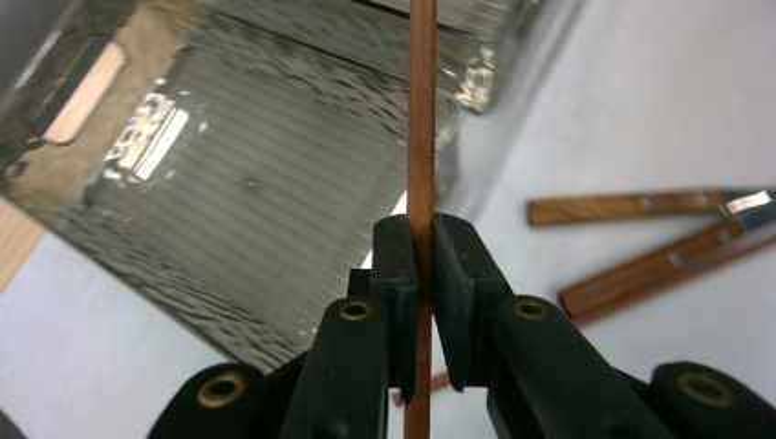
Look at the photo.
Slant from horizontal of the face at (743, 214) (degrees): 15°
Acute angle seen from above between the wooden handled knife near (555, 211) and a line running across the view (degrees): 2°
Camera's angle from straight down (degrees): 18°
